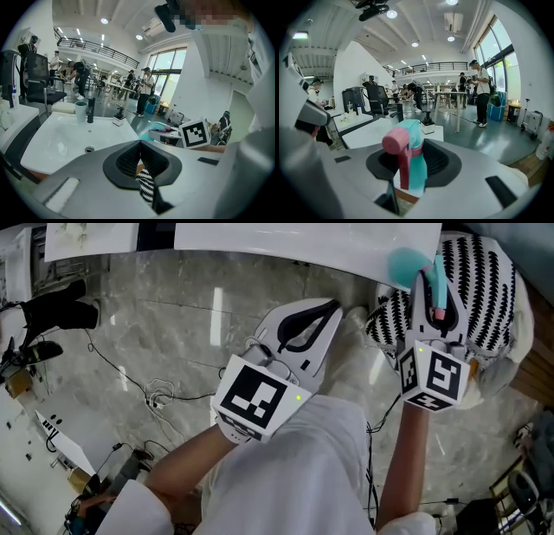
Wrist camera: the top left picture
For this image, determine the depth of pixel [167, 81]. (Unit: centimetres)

About 360.6 cm

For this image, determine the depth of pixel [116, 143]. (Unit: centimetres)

About 32.3 cm

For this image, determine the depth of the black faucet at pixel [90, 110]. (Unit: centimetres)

About 30.8 cm

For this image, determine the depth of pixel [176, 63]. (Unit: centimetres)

About 304.8 cm

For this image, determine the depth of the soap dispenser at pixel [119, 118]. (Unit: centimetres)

About 45.2 cm

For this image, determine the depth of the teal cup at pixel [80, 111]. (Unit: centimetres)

About 31.1 cm

